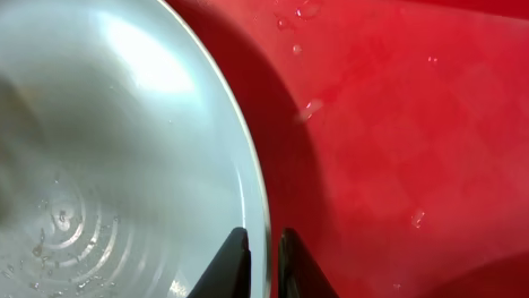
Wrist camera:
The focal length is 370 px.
[request] Give the lateral move that would center the gripper on the red tray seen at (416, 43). No need to be exact.
[reply] right 4 centimeters
[request] Is the red tray beyond where the jaws end up after a 4.4 centimeters advance along their pointing direction?
[reply] nope
[request] Where does the red tray lie vertically with respect to the gripper's line of approach, according to the wrist camera? No need to be exact.
[reply] up 4 centimeters
